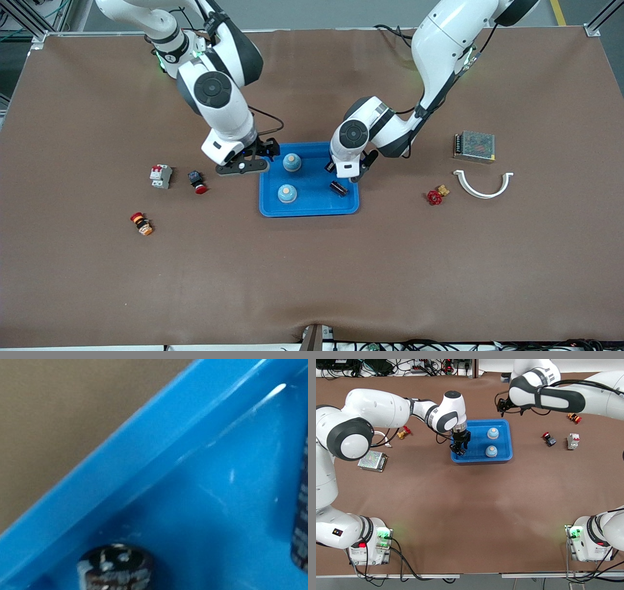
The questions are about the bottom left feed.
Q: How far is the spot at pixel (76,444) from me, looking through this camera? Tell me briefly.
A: It's roughly 15.2 centimetres from the lens.
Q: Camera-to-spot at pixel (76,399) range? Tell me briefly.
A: 14.8 centimetres from the camera.
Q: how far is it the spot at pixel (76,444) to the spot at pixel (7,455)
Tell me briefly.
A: ~3.1 centimetres
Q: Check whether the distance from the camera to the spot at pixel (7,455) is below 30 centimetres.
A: yep
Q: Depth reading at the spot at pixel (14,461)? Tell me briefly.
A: It's about 15.8 centimetres away.
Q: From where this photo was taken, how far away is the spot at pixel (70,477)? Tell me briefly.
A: Its depth is about 12.0 centimetres.
